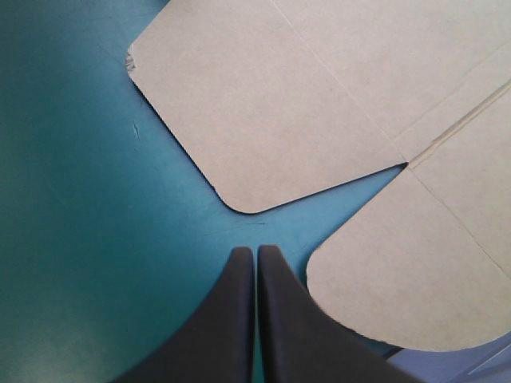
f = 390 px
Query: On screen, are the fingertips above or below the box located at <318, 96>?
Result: below
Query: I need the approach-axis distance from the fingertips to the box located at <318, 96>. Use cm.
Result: 13.1
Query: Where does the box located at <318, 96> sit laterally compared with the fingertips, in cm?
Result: 3.9 right
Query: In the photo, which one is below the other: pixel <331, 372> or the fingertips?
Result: pixel <331, 372>
